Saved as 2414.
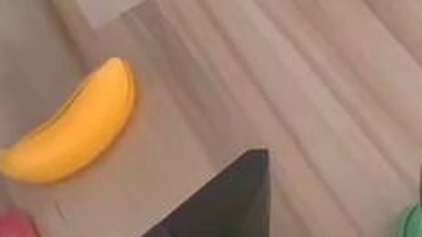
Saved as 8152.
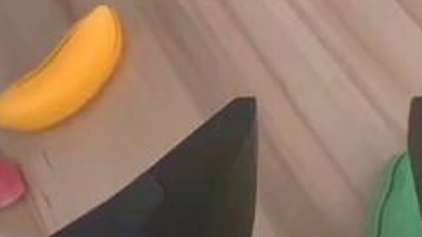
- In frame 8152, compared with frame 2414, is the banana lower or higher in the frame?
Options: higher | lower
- higher
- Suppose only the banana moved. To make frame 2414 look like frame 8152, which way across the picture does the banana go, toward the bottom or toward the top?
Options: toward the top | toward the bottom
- toward the top
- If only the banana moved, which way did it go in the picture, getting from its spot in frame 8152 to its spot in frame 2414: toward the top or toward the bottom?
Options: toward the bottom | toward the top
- toward the bottom
